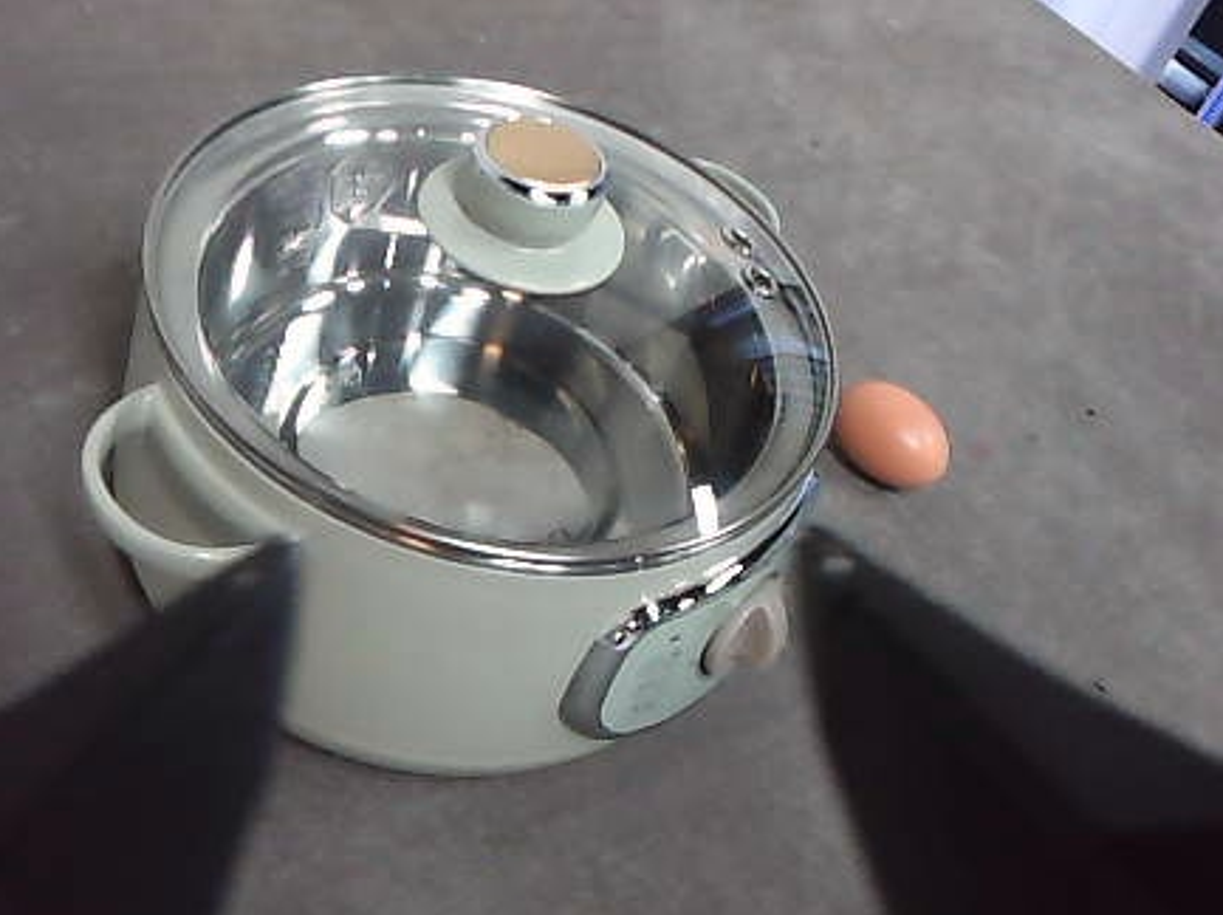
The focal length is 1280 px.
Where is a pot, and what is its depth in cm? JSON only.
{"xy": [478, 348], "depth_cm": 53.8}
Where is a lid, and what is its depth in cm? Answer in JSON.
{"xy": [540, 391], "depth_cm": 53.9}
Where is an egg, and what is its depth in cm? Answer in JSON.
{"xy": [885, 427], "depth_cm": 59.5}
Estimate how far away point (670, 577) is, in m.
0.372
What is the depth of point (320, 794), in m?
0.432
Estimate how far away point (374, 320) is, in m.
0.526
